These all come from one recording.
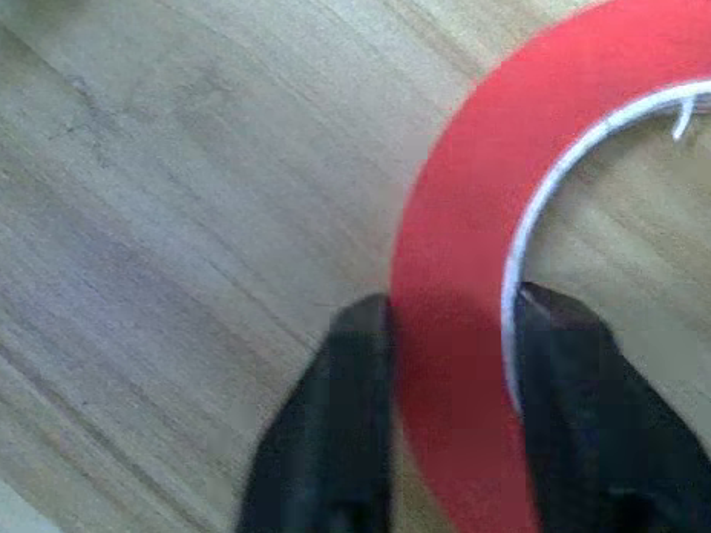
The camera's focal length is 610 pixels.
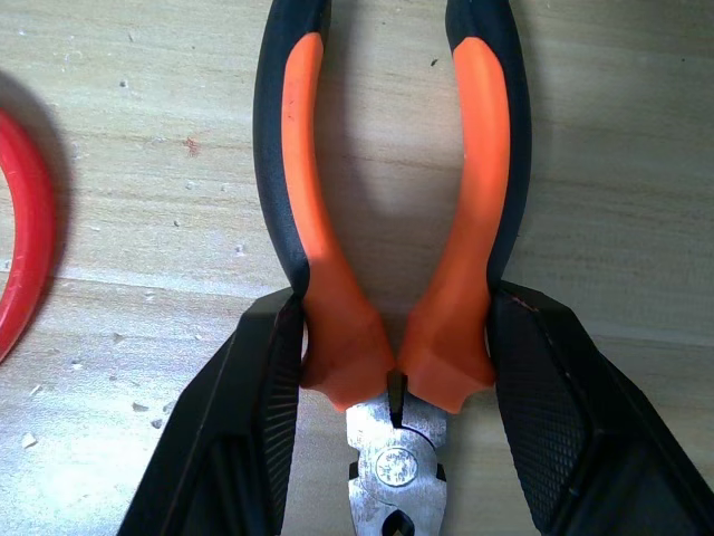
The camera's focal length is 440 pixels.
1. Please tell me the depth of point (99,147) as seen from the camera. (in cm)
10.4 centimeters
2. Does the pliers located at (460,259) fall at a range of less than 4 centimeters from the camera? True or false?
False
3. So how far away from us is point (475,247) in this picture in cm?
8.7 centimeters
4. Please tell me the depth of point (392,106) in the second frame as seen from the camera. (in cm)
10.4 centimeters
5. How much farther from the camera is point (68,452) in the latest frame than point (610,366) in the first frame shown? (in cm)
3.2 centimeters
